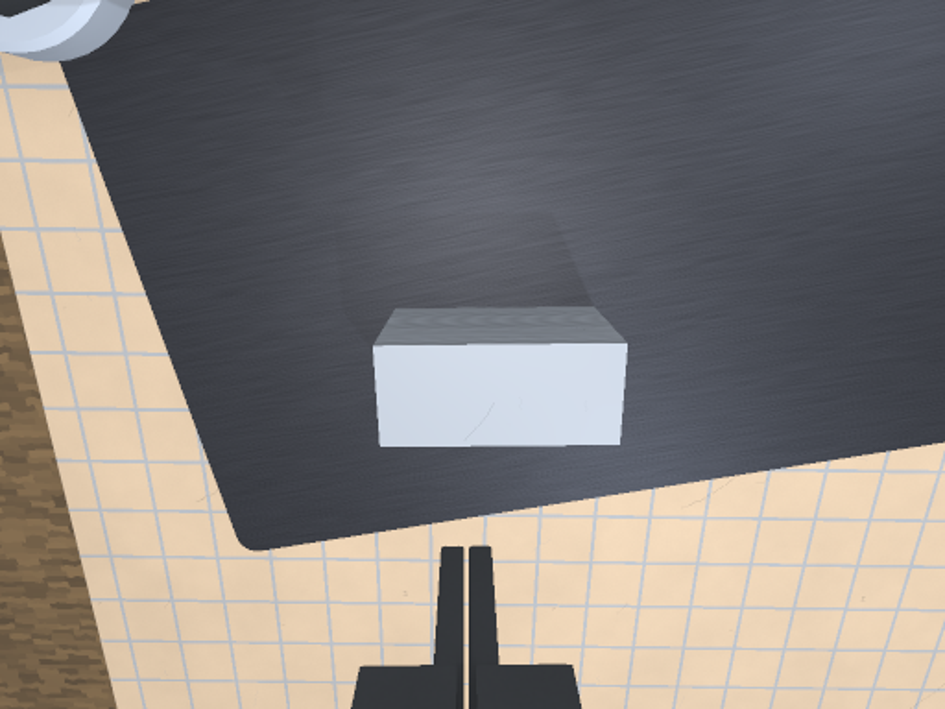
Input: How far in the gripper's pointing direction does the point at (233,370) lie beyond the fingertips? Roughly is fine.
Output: Along the tool axis, the point at (233,370) sits beyond the tool tip by 0.16 m.
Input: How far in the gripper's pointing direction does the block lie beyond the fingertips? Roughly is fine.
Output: Along the tool axis, the block sits beyond the tool tip by 0.10 m.
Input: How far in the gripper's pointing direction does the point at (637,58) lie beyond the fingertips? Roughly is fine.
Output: Along the tool axis, the point at (637,58) sits beyond the tool tip by 0.16 m.
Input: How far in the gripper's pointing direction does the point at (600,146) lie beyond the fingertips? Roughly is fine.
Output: Along the tool axis, the point at (600,146) sits beyond the tool tip by 0.16 m.
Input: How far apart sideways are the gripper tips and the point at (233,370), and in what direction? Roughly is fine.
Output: Relative to the jaws, the side-to-side position of the point at (233,370) is 0.11 m to the left.
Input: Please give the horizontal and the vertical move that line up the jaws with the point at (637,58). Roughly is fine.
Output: Lining up the fingers on the point at (637,58) means moving them 0.07 m to the right and 0.12 m up.
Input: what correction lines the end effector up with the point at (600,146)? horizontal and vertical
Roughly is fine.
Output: To point right at the point at (600,146), I need to shift 0.06 m to the right and 0.09 m up.
